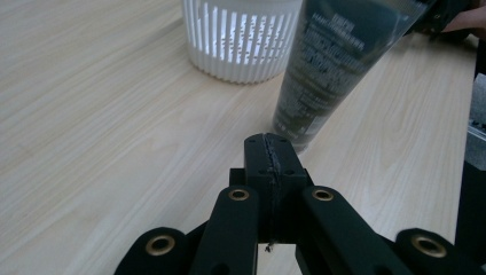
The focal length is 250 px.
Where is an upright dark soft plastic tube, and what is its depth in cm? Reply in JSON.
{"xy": [332, 63], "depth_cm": 14.3}
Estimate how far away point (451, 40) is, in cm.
37.4
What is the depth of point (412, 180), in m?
0.229
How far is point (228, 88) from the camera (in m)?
0.264
